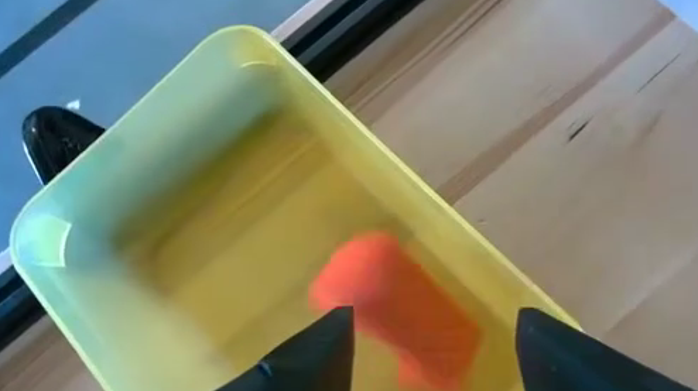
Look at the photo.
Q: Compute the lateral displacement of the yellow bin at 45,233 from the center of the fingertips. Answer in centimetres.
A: Left: 15.2 cm.
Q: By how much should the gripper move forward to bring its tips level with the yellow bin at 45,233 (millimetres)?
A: 75 mm.
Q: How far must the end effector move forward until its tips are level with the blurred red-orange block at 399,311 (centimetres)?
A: 7.6 cm.
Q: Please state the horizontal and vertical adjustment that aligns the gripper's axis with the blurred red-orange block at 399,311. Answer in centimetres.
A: Left: 1.1 cm; down: 3.4 cm.
